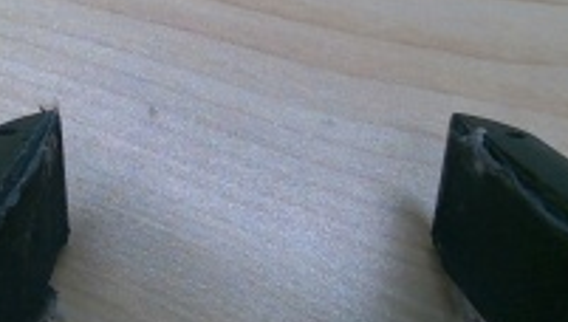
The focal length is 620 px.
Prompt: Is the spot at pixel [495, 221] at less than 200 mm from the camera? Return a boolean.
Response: true

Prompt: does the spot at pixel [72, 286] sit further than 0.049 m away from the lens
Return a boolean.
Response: true

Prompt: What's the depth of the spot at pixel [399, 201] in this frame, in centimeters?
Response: about 11 cm

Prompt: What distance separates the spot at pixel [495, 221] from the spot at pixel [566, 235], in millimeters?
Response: about 13 mm

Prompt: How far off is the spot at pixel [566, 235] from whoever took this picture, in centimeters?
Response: about 7 cm

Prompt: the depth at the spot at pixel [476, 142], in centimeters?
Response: about 9 cm

